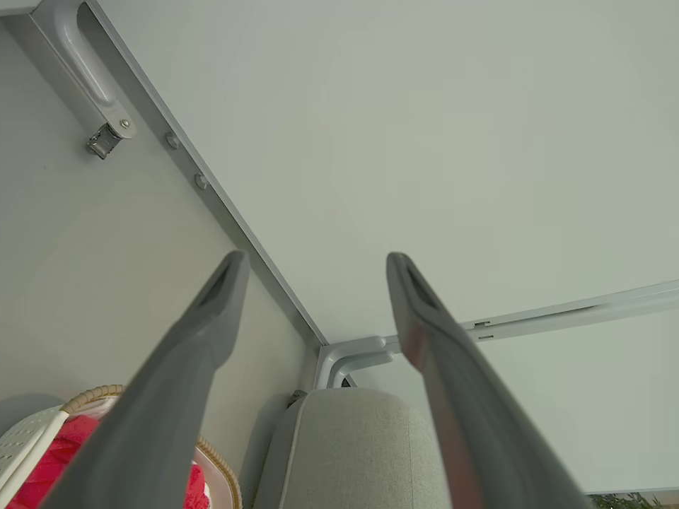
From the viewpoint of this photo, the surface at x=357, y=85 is 60.0 cm away.
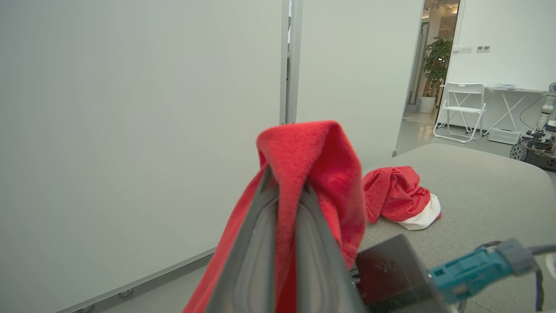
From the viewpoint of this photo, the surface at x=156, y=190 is 64.4 cm away.
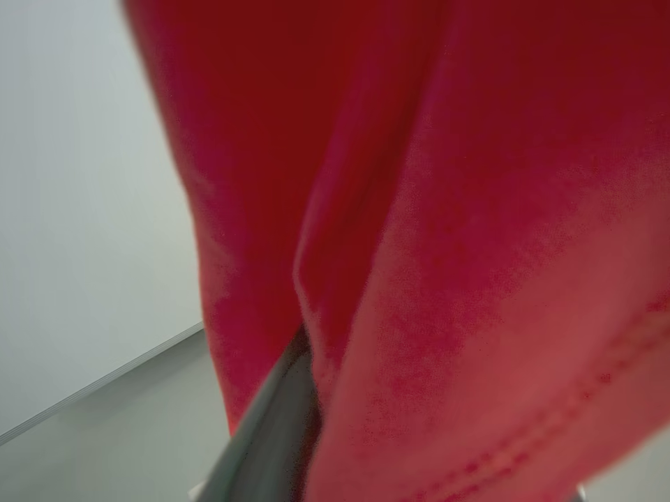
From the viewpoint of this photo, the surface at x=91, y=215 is 56.6 cm away.
